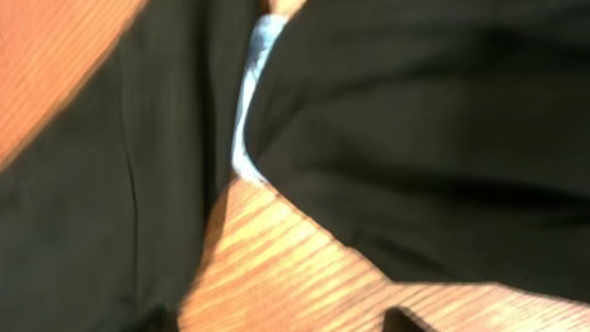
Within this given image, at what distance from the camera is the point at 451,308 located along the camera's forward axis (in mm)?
215

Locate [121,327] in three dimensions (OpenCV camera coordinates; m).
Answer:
(-0.117, 0.110, 0.273)

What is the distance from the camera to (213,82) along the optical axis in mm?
224

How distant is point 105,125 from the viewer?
0.247 meters

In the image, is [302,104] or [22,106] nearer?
[302,104]

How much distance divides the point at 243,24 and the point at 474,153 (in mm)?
129

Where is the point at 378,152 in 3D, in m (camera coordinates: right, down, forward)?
(0.042, -0.007, 0.209)

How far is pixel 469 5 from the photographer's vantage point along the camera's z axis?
0.187 metres

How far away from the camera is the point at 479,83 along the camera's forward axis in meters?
0.189

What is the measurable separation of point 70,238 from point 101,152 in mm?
67

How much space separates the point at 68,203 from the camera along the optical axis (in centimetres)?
26.5

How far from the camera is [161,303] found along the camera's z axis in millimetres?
261

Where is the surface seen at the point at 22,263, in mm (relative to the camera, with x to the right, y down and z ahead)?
(-195, 70, 285)

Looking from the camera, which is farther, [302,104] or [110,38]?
[110,38]

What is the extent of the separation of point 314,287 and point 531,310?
0.109 m

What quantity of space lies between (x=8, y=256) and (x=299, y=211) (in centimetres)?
22.2

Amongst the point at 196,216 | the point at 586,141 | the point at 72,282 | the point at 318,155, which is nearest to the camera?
the point at 586,141

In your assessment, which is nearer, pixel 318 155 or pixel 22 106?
pixel 318 155

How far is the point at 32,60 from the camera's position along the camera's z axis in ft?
0.827

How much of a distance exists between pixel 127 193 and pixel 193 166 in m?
0.052

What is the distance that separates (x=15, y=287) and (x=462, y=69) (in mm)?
325

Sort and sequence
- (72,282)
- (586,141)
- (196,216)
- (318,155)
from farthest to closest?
(72,282) → (196,216) → (318,155) → (586,141)

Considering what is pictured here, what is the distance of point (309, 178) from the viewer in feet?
0.724
